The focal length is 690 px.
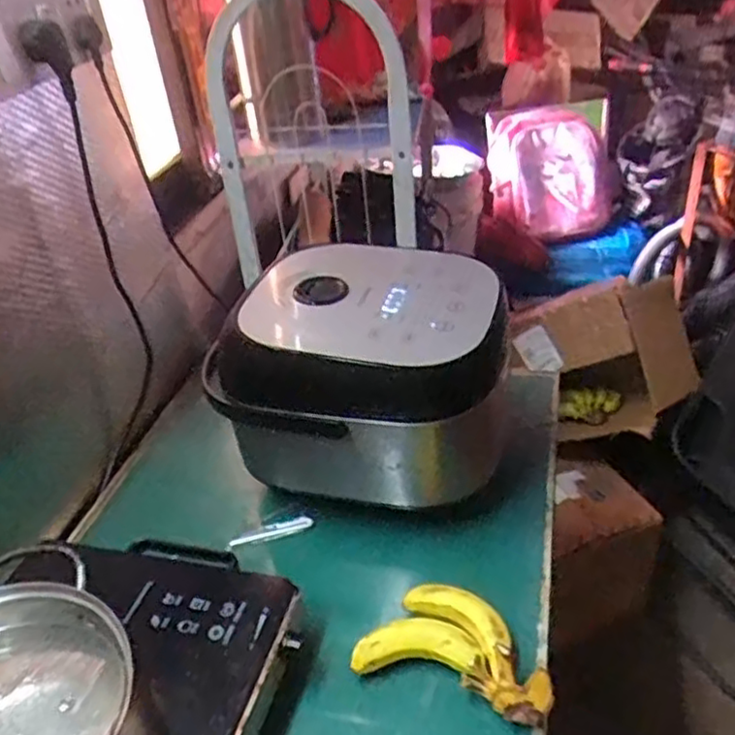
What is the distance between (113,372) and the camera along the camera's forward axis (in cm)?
101.9

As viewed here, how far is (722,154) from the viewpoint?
1912mm

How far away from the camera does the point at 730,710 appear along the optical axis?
4.881ft

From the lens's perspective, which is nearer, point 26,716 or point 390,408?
point 26,716

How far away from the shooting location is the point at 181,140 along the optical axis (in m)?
1.26

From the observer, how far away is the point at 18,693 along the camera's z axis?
18.74 inches

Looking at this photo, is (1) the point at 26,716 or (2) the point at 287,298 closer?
(1) the point at 26,716

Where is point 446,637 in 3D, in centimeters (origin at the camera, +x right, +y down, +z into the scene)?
(7.8, 26.6, 67.8)

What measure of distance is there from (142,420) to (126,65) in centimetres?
66.1

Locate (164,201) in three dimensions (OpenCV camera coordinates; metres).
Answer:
(-0.400, -0.328, 1.357)

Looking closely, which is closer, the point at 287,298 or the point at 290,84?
the point at 287,298

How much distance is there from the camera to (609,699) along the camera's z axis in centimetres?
157.3

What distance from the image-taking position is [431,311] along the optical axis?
0.75m

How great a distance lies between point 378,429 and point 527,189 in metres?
1.72

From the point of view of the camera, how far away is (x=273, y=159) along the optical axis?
3.738 feet

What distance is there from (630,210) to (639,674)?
141.6cm

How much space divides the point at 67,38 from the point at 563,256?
173.9cm

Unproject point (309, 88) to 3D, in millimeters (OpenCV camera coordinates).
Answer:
(-94, -453, 1118)

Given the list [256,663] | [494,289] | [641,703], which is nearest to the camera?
[256,663]

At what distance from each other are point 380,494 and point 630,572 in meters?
0.99

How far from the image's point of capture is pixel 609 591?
5.119 feet

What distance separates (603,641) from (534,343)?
0.71m

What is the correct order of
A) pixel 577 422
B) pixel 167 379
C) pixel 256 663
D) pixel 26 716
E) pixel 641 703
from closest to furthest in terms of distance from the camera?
pixel 26 716
pixel 256 663
pixel 167 379
pixel 641 703
pixel 577 422
